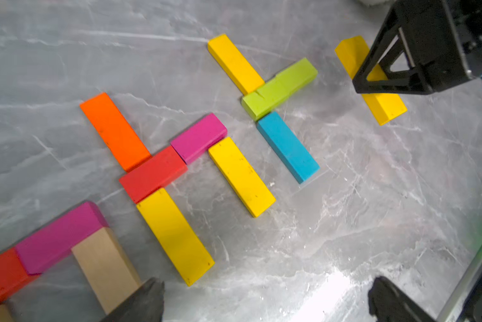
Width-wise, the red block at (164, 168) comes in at 1.2 in.
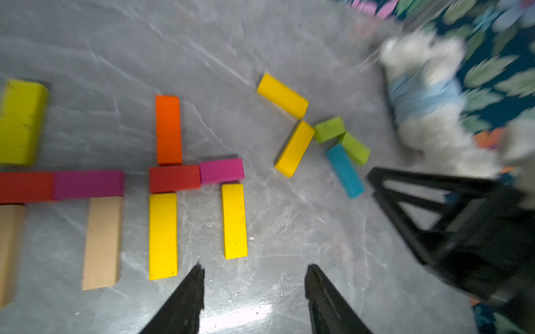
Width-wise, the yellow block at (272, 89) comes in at 1.4 in.
